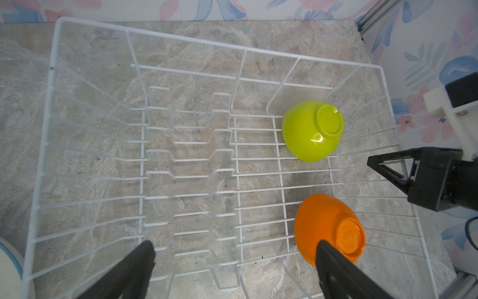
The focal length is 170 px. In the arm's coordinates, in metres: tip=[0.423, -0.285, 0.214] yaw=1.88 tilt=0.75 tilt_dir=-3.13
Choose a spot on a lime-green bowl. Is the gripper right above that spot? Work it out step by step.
Lime-green bowl: at (310, 132)
Going straight down, the gripper lands at: (202, 216)
Offset right in the image: about 0.157 m
Offset up in the image: about 0.119 m
Image right, in the arm's axes = (cos(yaw), sin(yaw)) = (cos(1.88), sin(1.88)) = (-0.304, 0.953)
Image up, in the arm's axes = (-sin(yaw), cos(yaw)) = (-0.953, -0.304)
Move = offset right * image right + offset up * image up = 0.157 * (-0.304, 0.953) + 0.119 * (-0.953, -0.304) = (-0.161, 0.113) m
Target = tip + move = (0.423, -0.285) + (-0.161, 0.113) = (0.262, -0.172) m
Length of the move = sqrt((-0.161)^2 + 0.113^2) = 0.197 m
Lined up (within 0.02 m)? 0.197 >= 0.02, so no
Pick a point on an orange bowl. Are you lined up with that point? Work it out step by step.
Orange bowl: at (325, 222)
Going straight down, the gripper lands at: (202, 216)
Offset right in the image: about 0.172 m
Offset up in the image: about -0.008 m
Image right, in the arm's axes = (cos(yaw), sin(yaw)) = (cos(1.88), sin(1.88)) = (-0.304, 0.953)
Image up, in the arm's axes = (-sin(yaw), cos(yaw)) = (-0.953, -0.304)
Move = offset right * image right + offset up * image up = 0.172 * (-0.304, 0.953) + (-0.008) * (-0.953, -0.304) = (-0.045, 0.166) m
Target = tip + move = (0.423, -0.285) + (-0.045, 0.166) = (0.378, -0.119) m
Length of the move = sqrt((-0.045)^2 + 0.166^2) = 0.172 m
Lined up (within 0.02 m)? 0.172 >= 0.02, so no
